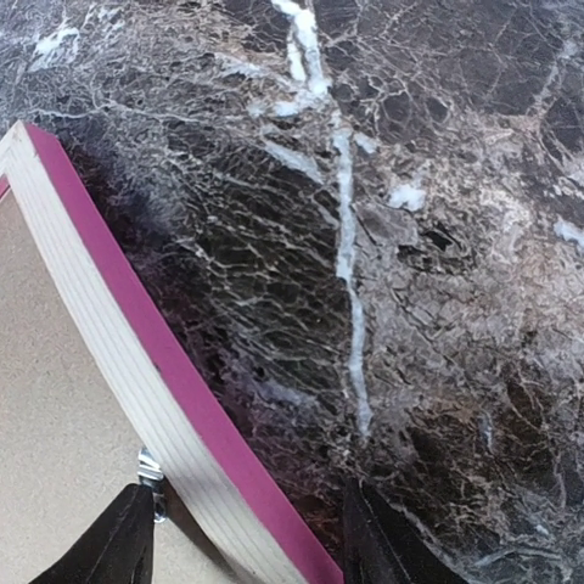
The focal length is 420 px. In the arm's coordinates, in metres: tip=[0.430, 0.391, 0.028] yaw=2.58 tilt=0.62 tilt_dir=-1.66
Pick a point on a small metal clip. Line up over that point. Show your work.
Small metal clip: pixel (151, 475)
Going straight down, the gripper lands at: (248, 504)
Offset right in the picture: about -0.026 m
Offset up in the picture: about 0.005 m
Picture right, in the arm's axes = (cos(yaw), sin(yaw)) = (cos(2.58), sin(2.58)) = (-0.846, 0.533)
Picture up, in the arm's axes = (-sin(yaw), cos(yaw)) = (-0.533, -0.846)
Move = offset right * picture right + offset up * picture up = -0.026 * (-0.846, 0.533) + 0.005 * (-0.533, -0.846) = (0.019, -0.018) m
Goal = tip + move = (0.430, 0.391) + (0.019, -0.018) = (0.449, 0.373) m
Length of the move = sqrt(0.019^2 + (-0.018)^2) = 0.026 m
Lined up before the move (within 0.02 m)? 0.026 >= 0.02, so no
